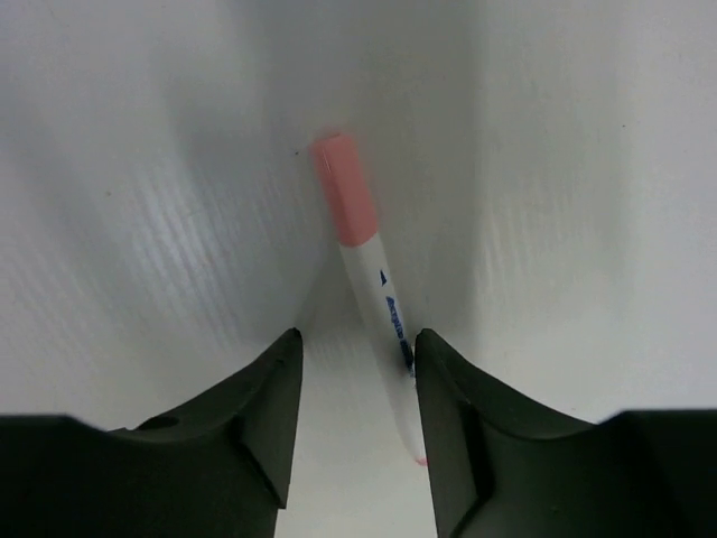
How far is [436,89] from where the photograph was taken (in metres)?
0.119

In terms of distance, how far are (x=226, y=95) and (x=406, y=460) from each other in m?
0.145

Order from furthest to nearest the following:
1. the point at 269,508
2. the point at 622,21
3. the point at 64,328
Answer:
1. the point at 64,328
2. the point at 622,21
3. the point at 269,508

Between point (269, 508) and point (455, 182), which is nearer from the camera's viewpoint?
point (269, 508)

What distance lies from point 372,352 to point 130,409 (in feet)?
0.307

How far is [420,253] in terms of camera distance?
139 mm

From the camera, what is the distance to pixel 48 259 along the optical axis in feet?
0.451

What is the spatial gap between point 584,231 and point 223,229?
0.366 feet

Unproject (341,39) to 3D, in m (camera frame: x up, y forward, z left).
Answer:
(0.061, 0.114, 0.007)

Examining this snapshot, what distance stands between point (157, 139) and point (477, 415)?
11.1 cm

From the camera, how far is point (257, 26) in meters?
0.112

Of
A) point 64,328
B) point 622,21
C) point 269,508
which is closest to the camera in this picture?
point 269,508

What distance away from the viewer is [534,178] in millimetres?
130

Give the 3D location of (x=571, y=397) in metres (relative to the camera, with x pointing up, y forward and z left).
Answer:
(-0.046, 0.164, -0.077)

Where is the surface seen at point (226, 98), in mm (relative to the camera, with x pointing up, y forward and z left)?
(48, 119, 38)

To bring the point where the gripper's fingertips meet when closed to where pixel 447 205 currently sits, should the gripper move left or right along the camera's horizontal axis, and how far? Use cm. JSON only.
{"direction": "right", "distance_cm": 2.7}

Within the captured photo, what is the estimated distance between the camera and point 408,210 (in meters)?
0.133

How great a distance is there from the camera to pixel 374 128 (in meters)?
0.123

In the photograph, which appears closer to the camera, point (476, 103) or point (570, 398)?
point (476, 103)

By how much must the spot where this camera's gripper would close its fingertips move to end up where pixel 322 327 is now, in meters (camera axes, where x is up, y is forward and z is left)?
(0.004, 0.000, 0.012)

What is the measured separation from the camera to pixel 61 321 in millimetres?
146

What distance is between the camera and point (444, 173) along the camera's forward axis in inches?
5.07

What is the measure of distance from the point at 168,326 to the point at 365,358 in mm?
68

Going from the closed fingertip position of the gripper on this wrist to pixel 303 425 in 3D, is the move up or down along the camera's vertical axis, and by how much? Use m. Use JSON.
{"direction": "down", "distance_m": 0.036}

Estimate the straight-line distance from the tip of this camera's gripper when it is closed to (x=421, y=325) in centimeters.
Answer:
2.2

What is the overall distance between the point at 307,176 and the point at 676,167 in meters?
0.109

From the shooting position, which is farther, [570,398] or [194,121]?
[570,398]
